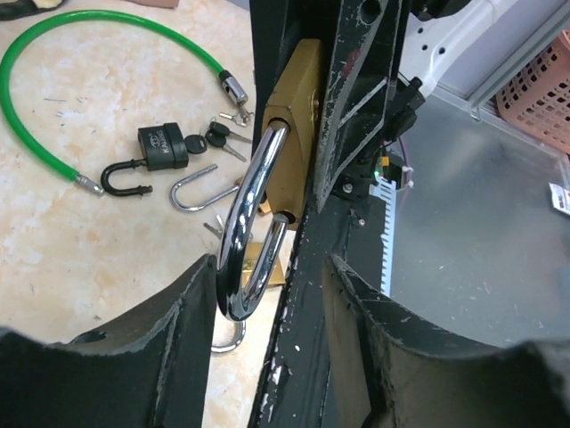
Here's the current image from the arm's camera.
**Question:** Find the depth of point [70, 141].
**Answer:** 428 millimetres

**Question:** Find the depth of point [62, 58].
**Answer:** 484 millimetres

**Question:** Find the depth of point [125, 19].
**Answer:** 556 millimetres

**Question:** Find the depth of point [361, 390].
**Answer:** 87 millimetres

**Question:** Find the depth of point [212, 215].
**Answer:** 451 millimetres

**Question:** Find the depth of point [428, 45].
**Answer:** 443 millimetres

